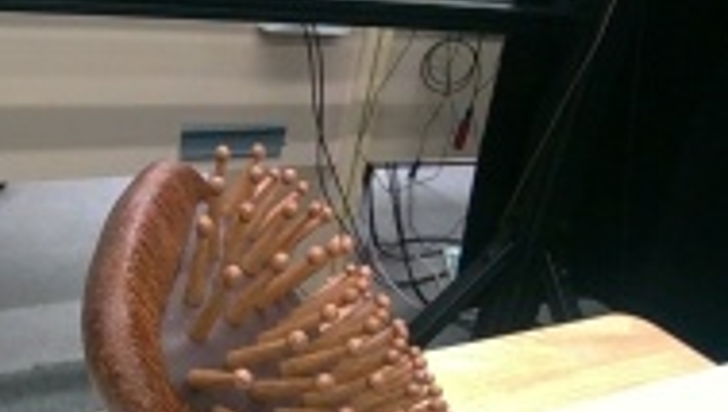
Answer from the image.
Question: depth from camera for the spot at (52, 28)
Answer in m. Digits only.
Answer: 1.25

Question: What's the 3D distance the spot at (263, 75) to the spot at (55, 40) (m)? Digits only.
Answer: 0.38

Question: Please verify whether the lens is less than 1m from the spot at (263, 75).
Answer: No.

Question: How far away from the viewer does the spot at (575, 244) sit (m)? Digits only.
Answer: 1.59

Question: Which is nearer to the camera, would you say: the spot at (660, 155) or the spot at (260, 263)?
Answer: spot at (260, 263)

Question: Tell me the distance from the viewpoint to the spot at (556, 367). Answer in m. Digits only.
Answer: 0.56

Question: Along the viewing direction, how far away is the spot at (55, 40) (m)? Digits only.
Answer: 1.26

